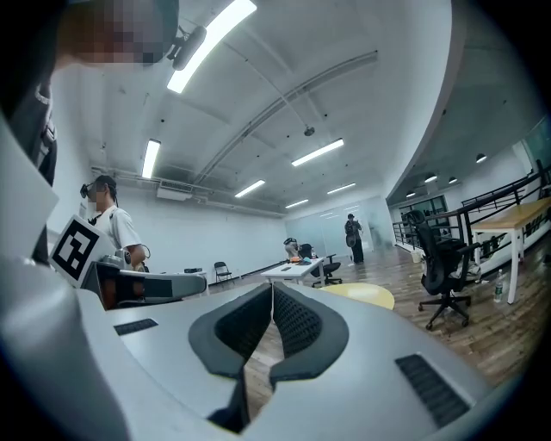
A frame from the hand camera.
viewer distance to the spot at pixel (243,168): 4.04 metres
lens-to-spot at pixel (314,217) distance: 6.54 metres
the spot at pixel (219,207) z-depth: 4.91 metres
